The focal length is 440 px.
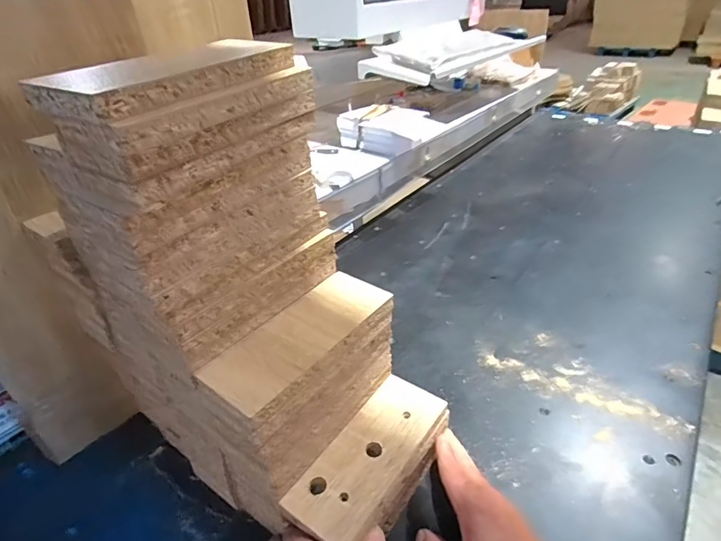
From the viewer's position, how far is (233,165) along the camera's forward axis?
296 millimetres

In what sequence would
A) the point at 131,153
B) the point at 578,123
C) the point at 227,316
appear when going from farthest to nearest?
1. the point at 578,123
2. the point at 227,316
3. the point at 131,153

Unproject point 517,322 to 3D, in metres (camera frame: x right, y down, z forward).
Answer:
(0.226, 0.075, 0.630)

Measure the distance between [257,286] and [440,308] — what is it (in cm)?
36.8

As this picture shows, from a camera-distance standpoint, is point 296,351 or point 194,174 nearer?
point 194,174

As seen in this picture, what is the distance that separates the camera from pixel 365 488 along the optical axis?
35.3cm

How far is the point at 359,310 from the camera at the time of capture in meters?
0.37

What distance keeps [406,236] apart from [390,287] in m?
0.17

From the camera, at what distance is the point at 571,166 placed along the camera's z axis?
1094 mm

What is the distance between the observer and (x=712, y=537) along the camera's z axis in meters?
1.25

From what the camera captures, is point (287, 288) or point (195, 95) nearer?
point (195, 95)

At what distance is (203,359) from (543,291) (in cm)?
54.6

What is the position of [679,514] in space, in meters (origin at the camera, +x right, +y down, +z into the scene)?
(0.290, 0.222, 0.398)

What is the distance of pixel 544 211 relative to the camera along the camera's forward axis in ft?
3.02

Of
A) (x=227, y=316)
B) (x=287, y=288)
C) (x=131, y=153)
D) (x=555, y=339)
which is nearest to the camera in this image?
(x=131, y=153)

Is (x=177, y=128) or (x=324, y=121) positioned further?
(x=324, y=121)

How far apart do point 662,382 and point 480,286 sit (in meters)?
0.27

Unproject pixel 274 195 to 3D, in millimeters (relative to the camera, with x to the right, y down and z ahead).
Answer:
(-66, -58, 338)

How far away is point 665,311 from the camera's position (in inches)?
24.59

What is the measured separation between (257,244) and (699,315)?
0.61 metres

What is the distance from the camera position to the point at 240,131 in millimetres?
292

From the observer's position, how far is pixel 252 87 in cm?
29.0

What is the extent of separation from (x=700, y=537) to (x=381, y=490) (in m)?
1.45
